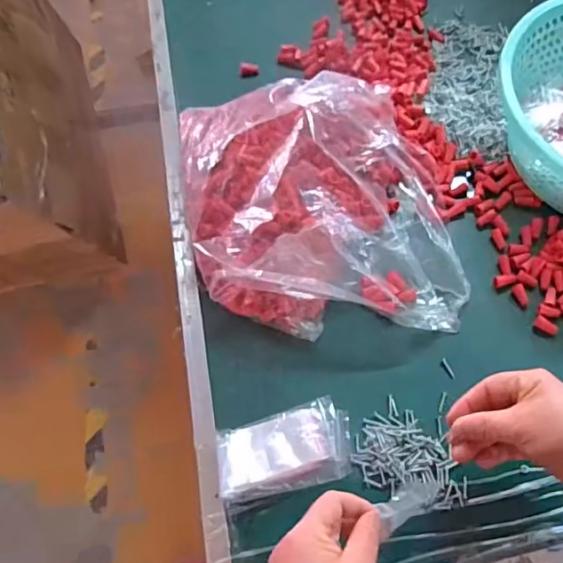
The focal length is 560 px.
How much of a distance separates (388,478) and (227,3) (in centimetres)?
69.0

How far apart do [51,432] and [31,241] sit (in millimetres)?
569

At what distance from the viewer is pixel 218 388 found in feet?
1.840

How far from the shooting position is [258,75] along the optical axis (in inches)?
30.91

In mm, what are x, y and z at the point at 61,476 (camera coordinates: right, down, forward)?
(-538, 500, 1503)

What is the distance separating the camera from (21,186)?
114.5 centimetres

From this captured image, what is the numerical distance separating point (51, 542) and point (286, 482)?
3.860ft

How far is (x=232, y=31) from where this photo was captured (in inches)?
32.60

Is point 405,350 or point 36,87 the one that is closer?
point 405,350

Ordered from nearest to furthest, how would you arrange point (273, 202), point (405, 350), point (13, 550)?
point (405, 350), point (273, 202), point (13, 550)

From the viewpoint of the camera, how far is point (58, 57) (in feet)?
4.682

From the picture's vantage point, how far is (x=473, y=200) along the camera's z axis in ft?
2.004

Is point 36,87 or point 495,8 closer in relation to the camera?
point 495,8

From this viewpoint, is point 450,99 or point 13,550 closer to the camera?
point 450,99

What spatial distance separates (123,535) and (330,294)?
0.945 meters

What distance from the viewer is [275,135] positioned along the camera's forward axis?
2.104ft

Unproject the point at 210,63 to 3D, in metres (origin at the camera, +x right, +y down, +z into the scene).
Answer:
(-0.084, -0.285, 0.806)

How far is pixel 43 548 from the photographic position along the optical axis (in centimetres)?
142.2

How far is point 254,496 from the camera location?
0.491 meters

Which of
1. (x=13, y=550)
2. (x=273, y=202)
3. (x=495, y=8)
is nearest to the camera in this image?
(x=273, y=202)

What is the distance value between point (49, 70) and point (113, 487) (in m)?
0.927

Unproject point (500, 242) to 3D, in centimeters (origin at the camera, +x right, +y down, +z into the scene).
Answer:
(23.8, -4.1, 58.2)

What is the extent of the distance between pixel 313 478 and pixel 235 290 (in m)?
0.204
